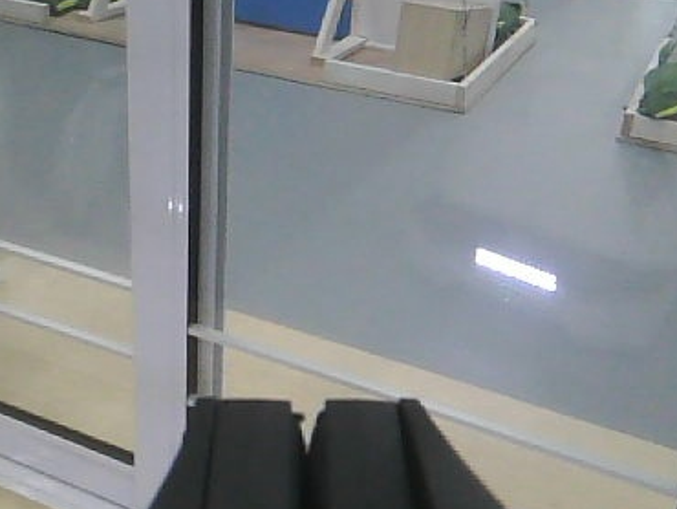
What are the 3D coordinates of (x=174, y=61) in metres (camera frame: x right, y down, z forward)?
(-0.184, -0.215, 0.992)

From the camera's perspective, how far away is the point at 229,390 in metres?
1.204

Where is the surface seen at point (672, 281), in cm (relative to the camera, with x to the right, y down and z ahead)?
(32.8, 2.6, 91.4)

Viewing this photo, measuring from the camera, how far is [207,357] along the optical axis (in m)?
1.193

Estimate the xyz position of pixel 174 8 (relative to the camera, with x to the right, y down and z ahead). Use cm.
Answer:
(-17.9, -26.7, 96.6)

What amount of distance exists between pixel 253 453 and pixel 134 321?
1149mm

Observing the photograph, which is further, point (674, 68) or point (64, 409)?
point (64, 409)

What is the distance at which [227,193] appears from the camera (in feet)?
3.477

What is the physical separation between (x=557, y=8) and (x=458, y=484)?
797mm

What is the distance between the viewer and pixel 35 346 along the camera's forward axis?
1.384 meters

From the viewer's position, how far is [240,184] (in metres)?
1.056

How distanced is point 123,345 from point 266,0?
570 mm

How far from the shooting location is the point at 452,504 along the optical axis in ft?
0.308

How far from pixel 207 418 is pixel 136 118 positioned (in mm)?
978

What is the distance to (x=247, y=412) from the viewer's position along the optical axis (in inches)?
4.41

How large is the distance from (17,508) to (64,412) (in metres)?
0.174

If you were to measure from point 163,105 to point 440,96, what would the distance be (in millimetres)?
322

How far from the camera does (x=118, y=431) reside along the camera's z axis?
1.397 meters

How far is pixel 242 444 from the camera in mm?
105
